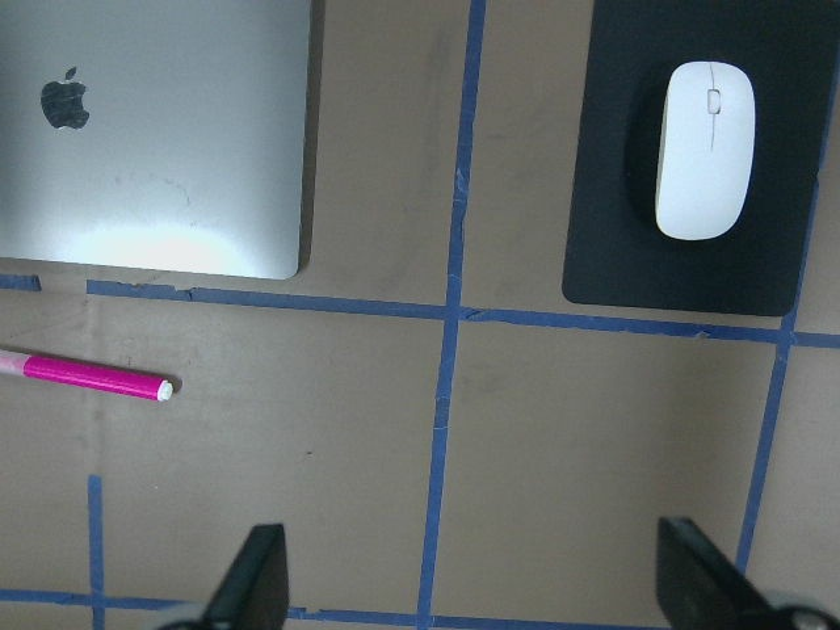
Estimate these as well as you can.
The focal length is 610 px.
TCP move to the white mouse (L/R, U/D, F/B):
0.165m to the right, then 0.144m up, then 0.239m forward.
